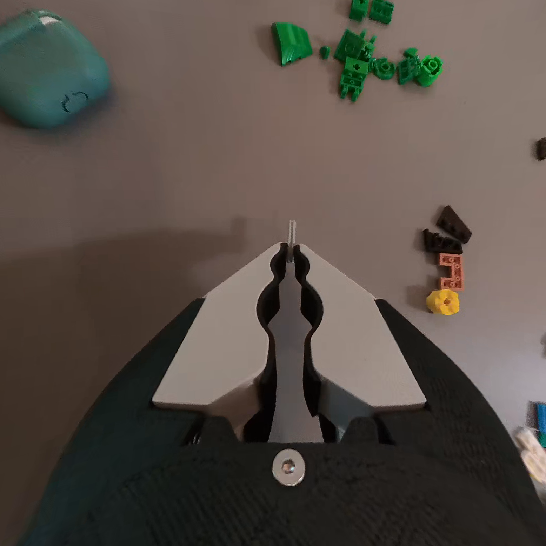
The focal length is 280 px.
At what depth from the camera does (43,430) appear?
0.492 ft

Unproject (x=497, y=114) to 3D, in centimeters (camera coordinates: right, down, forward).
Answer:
(17.1, -12.0, 20.2)

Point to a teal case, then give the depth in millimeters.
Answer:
(35, 69), 151 millimeters

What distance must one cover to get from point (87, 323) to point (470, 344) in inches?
8.97

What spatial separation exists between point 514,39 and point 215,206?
0.903 ft

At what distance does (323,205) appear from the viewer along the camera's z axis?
0.180 meters

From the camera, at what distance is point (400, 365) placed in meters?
0.071

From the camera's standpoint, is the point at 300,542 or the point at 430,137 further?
the point at 430,137

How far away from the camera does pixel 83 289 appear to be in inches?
6.35

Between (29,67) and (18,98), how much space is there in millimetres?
17

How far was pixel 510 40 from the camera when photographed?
213 millimetres

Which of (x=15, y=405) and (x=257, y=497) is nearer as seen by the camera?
(x=257, y=497)

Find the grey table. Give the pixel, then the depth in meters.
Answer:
[173,171], 0.175 meters

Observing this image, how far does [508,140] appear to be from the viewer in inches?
7.85

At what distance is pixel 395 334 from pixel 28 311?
0.591 ft

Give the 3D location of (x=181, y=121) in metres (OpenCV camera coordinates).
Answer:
(-0.055, -0.094, 0.180)

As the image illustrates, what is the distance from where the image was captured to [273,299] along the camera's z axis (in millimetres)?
105

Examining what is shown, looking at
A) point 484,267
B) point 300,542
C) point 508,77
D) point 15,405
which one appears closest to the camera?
point 300,542

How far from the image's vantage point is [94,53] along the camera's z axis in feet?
0.532
